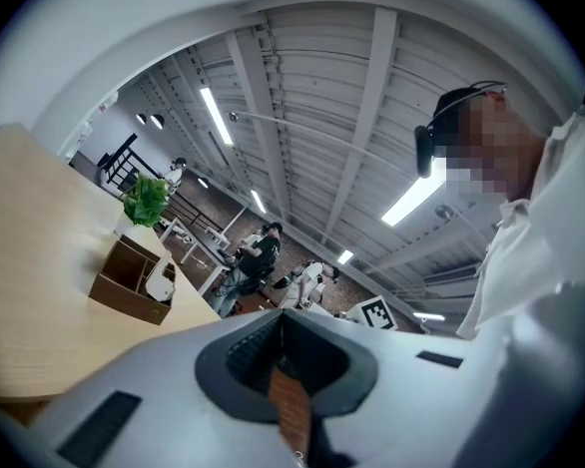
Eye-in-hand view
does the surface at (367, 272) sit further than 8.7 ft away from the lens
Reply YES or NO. YES
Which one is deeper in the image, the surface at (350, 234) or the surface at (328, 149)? surface at (350, 234)
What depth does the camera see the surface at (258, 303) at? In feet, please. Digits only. 12.4
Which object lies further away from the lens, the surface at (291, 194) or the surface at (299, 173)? surface at (291, 194)
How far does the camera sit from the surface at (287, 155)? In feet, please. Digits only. 9.2
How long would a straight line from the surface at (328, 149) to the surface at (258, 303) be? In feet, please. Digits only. 12.8
